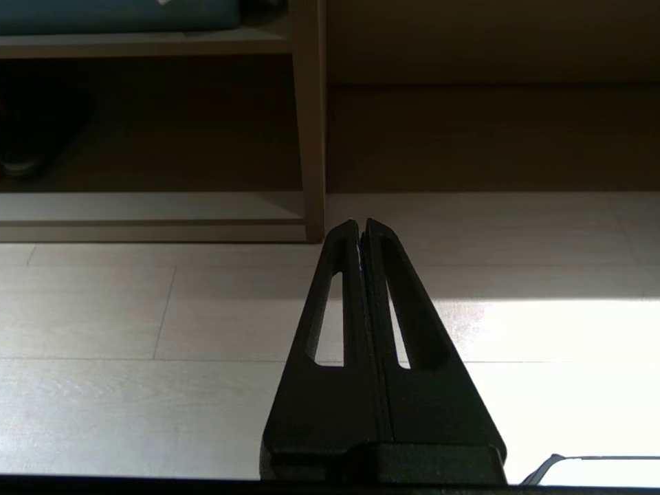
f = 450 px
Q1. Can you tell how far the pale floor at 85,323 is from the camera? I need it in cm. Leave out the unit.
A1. 80.8

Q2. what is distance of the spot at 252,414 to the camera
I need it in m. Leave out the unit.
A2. 0.712

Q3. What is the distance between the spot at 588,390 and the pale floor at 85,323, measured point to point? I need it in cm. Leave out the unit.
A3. 87.5

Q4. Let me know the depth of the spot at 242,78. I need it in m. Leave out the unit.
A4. 1.092

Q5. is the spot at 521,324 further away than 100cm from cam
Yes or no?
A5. no

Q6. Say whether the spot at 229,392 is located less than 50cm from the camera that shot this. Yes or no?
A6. no

